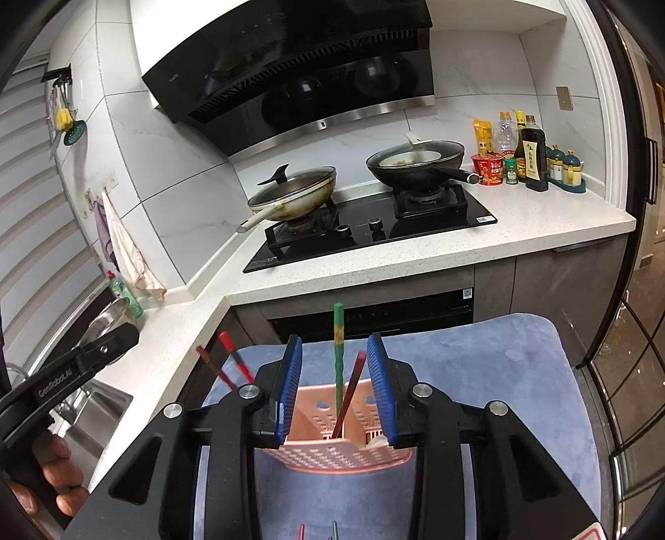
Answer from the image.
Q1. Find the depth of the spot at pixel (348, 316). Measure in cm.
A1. Roughly 70.1 cm from the viewpoint.

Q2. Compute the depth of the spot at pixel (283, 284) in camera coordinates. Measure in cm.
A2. Somewhere near 64.5 cm.

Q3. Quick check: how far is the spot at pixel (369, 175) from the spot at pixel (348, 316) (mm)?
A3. About 633 mm apart.

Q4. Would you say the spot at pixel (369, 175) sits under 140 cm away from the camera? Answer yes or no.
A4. yes

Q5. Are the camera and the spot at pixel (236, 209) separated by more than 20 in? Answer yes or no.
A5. yes

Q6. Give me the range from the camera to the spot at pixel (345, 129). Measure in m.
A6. 0.914 m from the camera.

